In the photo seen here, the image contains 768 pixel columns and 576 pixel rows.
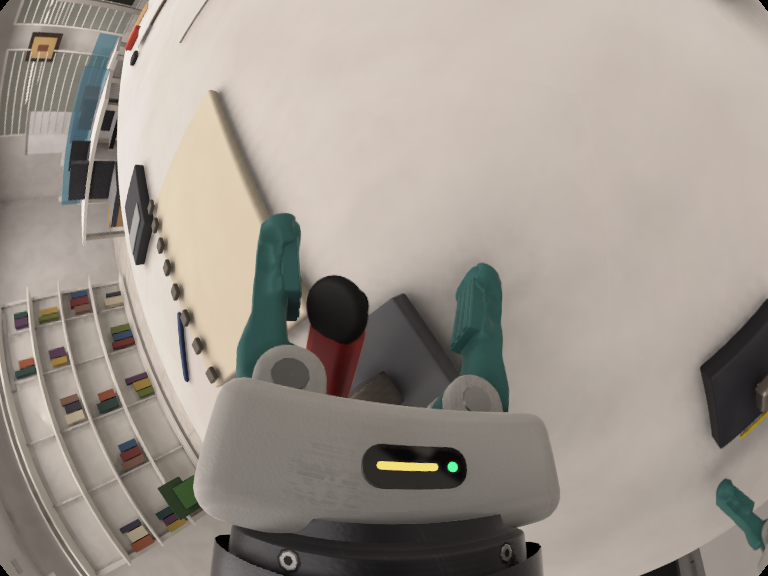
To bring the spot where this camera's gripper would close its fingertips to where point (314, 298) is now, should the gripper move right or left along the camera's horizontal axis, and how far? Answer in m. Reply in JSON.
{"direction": "left", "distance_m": 0.022}

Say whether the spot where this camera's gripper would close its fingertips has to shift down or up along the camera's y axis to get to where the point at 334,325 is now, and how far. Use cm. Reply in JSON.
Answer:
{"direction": "down", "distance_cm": 2.5}

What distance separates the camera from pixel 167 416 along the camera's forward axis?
9.371 feet

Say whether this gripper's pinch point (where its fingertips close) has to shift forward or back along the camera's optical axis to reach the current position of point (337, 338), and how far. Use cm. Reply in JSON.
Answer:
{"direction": "back", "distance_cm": 3.8}

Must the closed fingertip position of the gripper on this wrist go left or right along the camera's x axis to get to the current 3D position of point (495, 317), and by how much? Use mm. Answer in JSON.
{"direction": "right", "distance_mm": 43}

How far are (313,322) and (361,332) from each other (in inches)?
0.65

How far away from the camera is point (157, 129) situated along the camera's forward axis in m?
0.352

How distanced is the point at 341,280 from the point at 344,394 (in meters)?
0.042

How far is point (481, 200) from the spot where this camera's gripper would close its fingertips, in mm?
69

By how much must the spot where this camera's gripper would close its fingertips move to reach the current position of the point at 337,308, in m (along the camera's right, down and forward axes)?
(-0.014, 0.019, -0.040)

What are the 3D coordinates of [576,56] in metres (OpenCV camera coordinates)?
(0.113, -0.136, 0.100)

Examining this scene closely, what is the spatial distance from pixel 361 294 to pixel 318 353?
1.00 inches

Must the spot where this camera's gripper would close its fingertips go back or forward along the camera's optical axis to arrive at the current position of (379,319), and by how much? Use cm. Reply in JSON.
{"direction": "forward", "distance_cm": 4.6}

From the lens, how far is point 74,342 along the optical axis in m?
2.237

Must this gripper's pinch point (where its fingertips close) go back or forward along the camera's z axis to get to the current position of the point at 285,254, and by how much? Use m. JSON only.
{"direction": "back", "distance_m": 0.029}

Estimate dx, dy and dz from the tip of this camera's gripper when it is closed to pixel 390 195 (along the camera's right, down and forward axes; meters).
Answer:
(0.004, -0.044, 0.049)

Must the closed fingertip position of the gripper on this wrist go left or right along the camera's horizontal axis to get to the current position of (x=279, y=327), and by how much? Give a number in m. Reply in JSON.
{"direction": "left", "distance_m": 0.029}

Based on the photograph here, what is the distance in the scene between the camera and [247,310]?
235 millimetres

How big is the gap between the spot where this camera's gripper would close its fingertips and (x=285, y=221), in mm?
45

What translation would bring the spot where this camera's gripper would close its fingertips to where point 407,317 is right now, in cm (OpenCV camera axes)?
(1.3, 3.0, 3.8)
